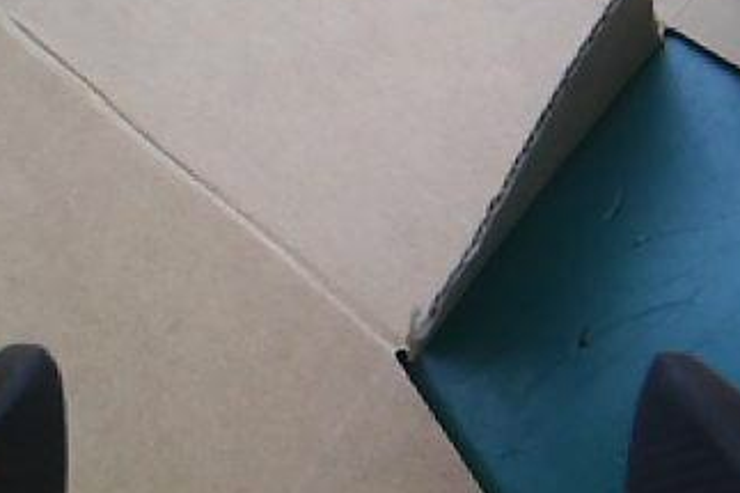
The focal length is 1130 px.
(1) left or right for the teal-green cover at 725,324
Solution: right
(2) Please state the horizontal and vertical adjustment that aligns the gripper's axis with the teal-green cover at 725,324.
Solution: right by 3.3 in, down by 2.1 in
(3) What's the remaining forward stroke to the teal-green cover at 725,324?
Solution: about 4.5 in
